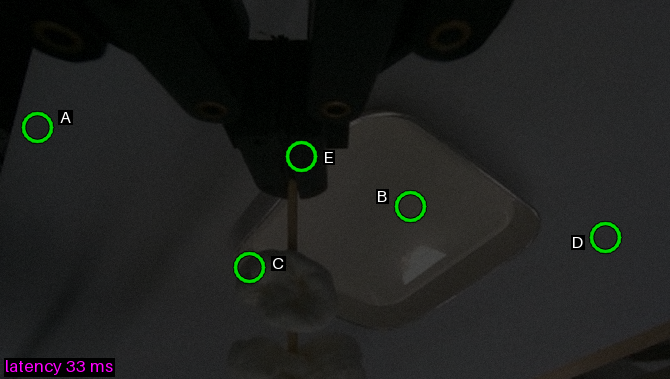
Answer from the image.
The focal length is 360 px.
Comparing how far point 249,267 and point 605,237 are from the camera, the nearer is point 249,267.
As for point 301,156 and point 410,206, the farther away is point 410,206.
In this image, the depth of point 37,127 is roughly one hundred eighty-one millimetres.
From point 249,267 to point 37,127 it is one hundred fifty-eight millimetres.
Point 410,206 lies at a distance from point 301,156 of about one hundred forty-eight millimetres.
